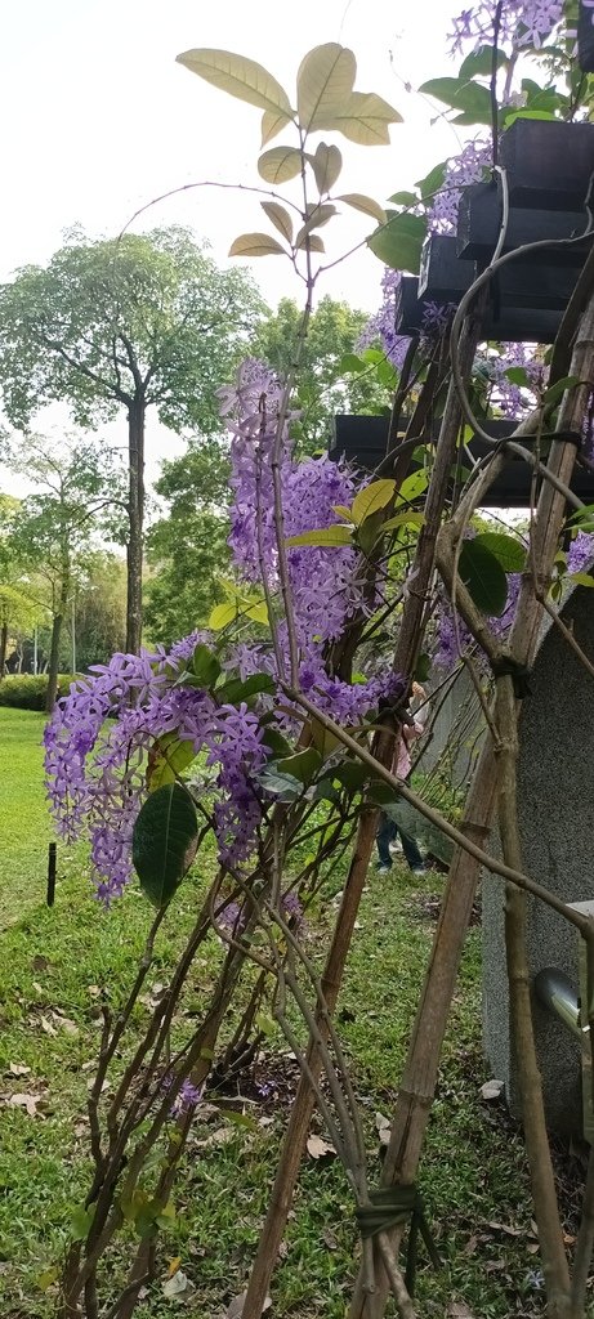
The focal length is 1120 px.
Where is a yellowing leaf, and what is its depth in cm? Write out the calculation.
Position in the image: (237, 77)
Edge pixels: (183, 52), (291, 111)
Size in pixels = √((291 − 183)² + (111 − 52)²) = 123 px
Physical size ≈ 12.8 cm
Distance from the camera = focal length × physical size / size in pixels = 1120 × 12.8 / 123 = 116.6 cm
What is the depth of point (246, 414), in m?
1.198
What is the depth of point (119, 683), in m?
1.285
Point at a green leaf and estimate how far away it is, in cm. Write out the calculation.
Position in the image: (164, 841)
Edge pixels: (156, 907), (173, 783)
Size in pixels = √((173 − 156)² + (907 − 783)²) = 125 px
Physical size ≈ 14.2 cm
Distance from the camera = focal length × physical size / size in pixels = 1120 × 14.2 / 125 = 127.2 cm
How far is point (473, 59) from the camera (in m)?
1.719
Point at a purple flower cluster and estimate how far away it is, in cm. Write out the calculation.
Position in the image: (128, 749)
Edge pixels: (49, 779), (260, 732)
Size in pixels = √((260 − 49)² + (779 − 732)²) = 216 px
Physical size ≈ 25.2 cm
Distance from the camera = focal length × physical size / size in pixels = 1120 × 25.2 / 216 = 130.7 cm
